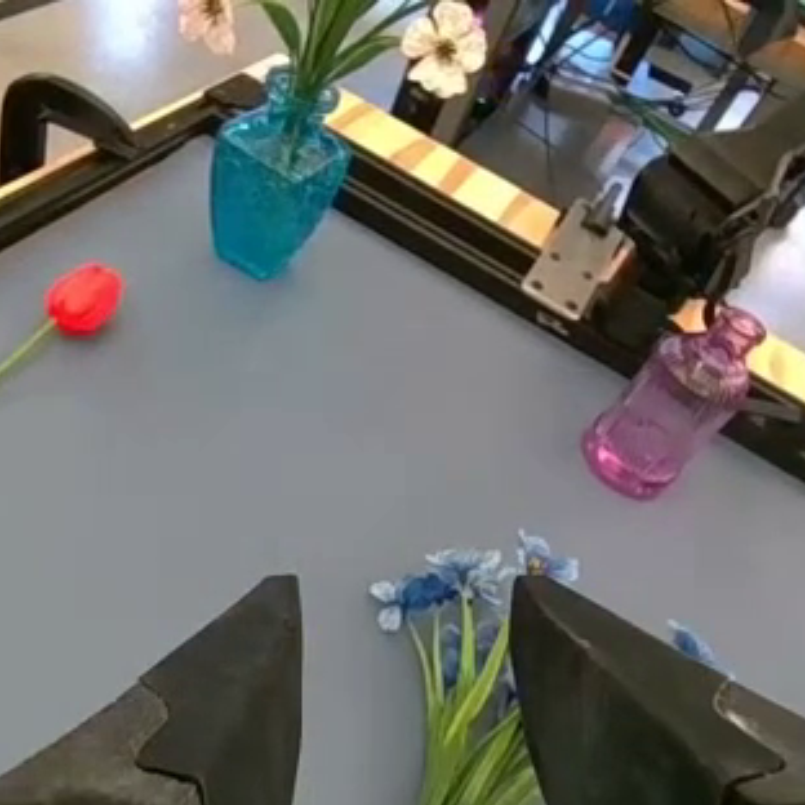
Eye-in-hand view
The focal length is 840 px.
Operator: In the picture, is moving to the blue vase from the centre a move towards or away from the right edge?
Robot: away from
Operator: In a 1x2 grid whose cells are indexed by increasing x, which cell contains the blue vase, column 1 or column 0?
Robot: column 0
